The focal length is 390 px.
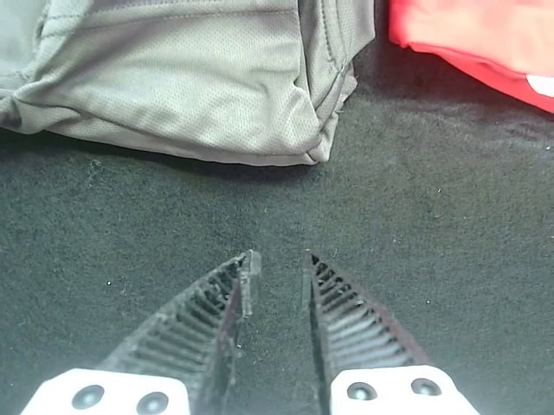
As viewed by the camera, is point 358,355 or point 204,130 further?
point 204,130

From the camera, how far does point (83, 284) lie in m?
0.207

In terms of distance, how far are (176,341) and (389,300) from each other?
158 millimetres

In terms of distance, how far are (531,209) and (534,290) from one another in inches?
1.82

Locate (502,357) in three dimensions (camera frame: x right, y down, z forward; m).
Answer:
(0.132, 0.089, 0.226)

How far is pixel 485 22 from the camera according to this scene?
7.39 inches

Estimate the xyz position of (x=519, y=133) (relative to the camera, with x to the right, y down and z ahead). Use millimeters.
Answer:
(140, -39, 224)

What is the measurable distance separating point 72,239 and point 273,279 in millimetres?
107

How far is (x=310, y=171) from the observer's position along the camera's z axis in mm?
215

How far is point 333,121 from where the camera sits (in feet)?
0.694

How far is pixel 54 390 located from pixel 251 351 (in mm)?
151

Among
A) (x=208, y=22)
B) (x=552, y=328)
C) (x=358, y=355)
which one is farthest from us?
(x=552, y=328)

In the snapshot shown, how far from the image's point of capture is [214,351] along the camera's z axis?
0.089 metres

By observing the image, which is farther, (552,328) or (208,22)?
(552,328)

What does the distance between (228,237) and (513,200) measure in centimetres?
16.3

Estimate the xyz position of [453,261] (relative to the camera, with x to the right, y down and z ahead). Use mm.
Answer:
(101, 34, 222)

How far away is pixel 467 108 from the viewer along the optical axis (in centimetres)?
22.2

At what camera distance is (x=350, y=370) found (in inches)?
3.26

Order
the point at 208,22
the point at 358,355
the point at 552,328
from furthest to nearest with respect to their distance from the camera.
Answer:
the point at 552,328 > the point at 208,22 > the point at 358,355

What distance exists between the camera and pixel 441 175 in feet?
0.725

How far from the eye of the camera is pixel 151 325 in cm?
9.5
